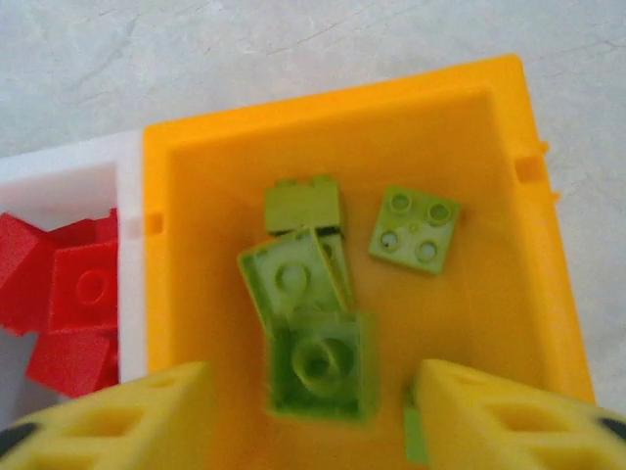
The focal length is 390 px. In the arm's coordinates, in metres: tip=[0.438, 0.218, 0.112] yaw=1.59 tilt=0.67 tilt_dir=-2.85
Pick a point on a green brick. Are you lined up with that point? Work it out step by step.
Green brick: pixel (323, 360)
Going straight down, the gripper lands at: (341, 356)
Error right in the picture: about -0.007 m
Error up in the picture: about -0.002 m
Picture right, in the arm's axes = (cos(yaw), sin(yaw)) = (cos(1.59), sin(1.59)) = (-0.019, 1.000)
Picture up, in the arm's axes = (-sin(yaw), cos(yaw)) = (-1.000, -0.019)
Move = error right * picture right + error up * picture up = -0.007 * (-0.019, 1.000) + (-0.002) * (-1.000, -0.019) = (0.002, -0.007) m
New position = tip + move = (0.438, 0.218) + (0.002, -0.007) = (0.440, 0.211) m
Length of the move = sqrt(0.002^2 + (-0.007)^2) = 0.007 m
Lined up (within 0.02 m)? 0.007 < 0.02, so yes
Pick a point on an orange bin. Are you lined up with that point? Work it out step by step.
Orange bin: pixel (494, 323)
Going straight down, the gripper lands at: (341, 356)
Error right in the picture: about 0.054 m
Error up in the picture: about 0.011 m
Picture right, in the arm's axes = (cos(yaw), sin(yaw)) = (cos(1.59), sin(1.59)) = (-0.019, 1.000)
Picture up, in the arm's axes = (-sin(yaw), cos(yaw)) = (-1.000, -0.019)
Move = error right * picture right + error up * picture up = 0.054 * (-0.019, 1.000) + 0.011 * (-1.000, -0.019) = (-0.012, 0.054) m
New position = tip + move = (0.438, 0.218) + (-0.012, 0.054) = (0.426, 0.272) m
Length of the move = sqrt((-0.012)^2 + 0.054^2) = 0.055 m
Lined up (within 0.02 m)? 0.055 >= 0.02, so no
